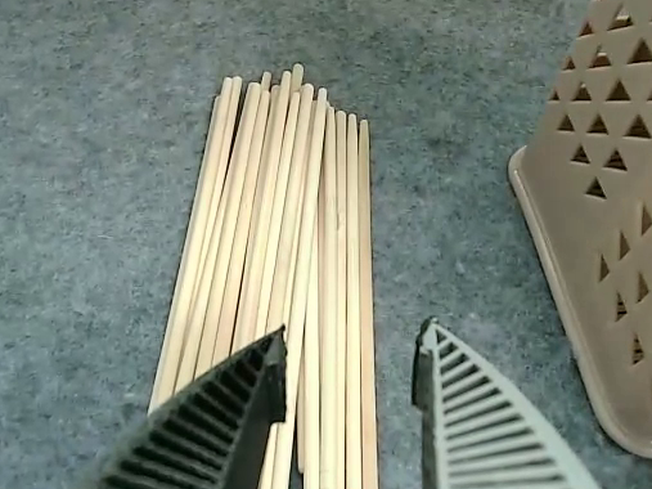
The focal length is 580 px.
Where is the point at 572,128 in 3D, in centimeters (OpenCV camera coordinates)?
(9.4, -4.4, 22.5)

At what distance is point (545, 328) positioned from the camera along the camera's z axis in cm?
23.2

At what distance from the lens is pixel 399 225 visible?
25.7 centimetres

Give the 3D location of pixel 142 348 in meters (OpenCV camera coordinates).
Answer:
(-0.071, 0.040, 0.224)

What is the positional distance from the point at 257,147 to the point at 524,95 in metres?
0.139

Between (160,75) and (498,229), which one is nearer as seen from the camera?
(498,229)

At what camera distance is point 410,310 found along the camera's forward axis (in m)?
0.235

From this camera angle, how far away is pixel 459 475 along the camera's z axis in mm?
83

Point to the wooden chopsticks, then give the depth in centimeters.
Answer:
(295, 285), 23.1 centimeters

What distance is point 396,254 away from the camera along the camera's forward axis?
249 millimetres

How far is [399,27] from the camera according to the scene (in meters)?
0.325

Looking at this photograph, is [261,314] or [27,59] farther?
[27,59]

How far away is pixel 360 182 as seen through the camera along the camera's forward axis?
266 mm

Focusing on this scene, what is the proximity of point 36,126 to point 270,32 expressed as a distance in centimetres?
13.0

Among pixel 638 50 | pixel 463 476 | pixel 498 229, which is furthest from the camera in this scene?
pixel 498 229

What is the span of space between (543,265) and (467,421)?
0.162 meters

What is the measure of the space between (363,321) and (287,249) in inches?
1.68

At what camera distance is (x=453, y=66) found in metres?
0.310
